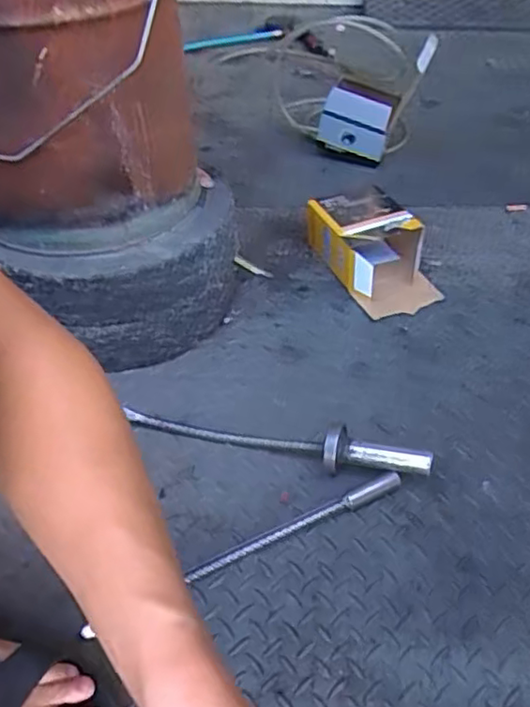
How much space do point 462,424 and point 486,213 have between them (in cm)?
44.1

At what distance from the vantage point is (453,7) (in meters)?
1.31

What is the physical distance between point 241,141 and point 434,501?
0.78 m

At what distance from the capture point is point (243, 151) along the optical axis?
1.15 meters

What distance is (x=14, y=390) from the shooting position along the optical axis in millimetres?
357

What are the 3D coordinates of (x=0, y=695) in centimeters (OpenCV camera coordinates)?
(-20.7, 27.0, 49.8)

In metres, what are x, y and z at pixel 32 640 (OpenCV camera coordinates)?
(-0.203, 0.254, 0.558)

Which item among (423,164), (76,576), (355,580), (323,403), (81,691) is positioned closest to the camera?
(76,576)

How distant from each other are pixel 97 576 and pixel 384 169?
0.93 metres

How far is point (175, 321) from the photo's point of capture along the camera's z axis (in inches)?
31.83

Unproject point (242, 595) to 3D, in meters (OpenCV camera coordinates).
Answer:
(-0.021, 0.236, 0.596)

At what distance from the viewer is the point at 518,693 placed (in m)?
0.51

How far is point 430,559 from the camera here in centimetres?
60.6

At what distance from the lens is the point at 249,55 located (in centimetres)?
143.2

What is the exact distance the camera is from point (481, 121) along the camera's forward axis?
3.810ft

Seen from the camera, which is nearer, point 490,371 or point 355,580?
point 355,580

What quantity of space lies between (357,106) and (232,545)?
0.75 m

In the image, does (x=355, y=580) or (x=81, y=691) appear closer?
(x=81, y=691)

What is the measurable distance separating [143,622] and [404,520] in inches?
15.58

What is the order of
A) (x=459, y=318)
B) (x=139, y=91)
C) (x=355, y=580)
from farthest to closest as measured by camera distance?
1. (x=459, y=318)
2. (x=139, y=91)
3. (x=355, y=580)

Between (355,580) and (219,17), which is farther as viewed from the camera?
(219,17)

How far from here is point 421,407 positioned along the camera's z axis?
746 millimetres

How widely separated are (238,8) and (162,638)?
1.54 meters
